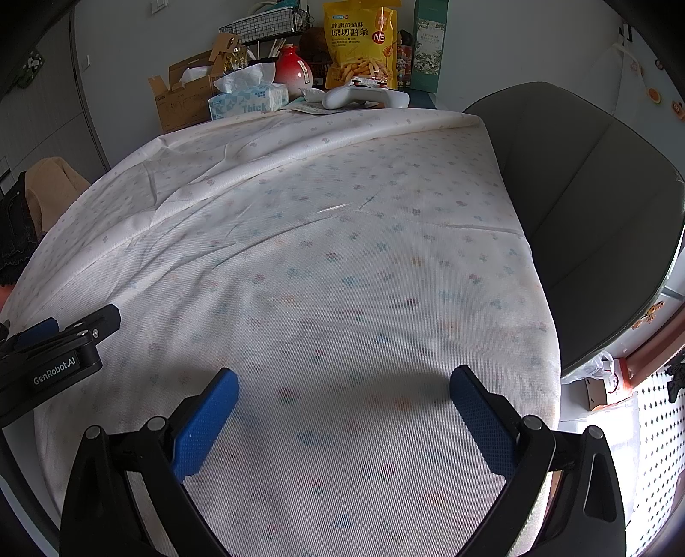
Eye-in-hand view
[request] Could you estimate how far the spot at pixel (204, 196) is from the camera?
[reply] In this image, the depth of the spot at pixel (204, 196) is roughly 20.9 centimetres.
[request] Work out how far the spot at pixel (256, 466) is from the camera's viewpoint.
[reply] The spot at pixel (256, 466) lies at roughly 9.0 centimetres from the camera.
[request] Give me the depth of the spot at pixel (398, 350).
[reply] The spot at pixel (398, 350) sits 12.2 centimetres from the camera.
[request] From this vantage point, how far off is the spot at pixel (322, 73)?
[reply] Relative to the camera, the spot at pixel (322, 73) sits at a depth of 55.7 centimetres.
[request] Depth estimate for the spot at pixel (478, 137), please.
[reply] The distance between the lens and the spot at pixel (478, 137) is 31.4 centimetres.
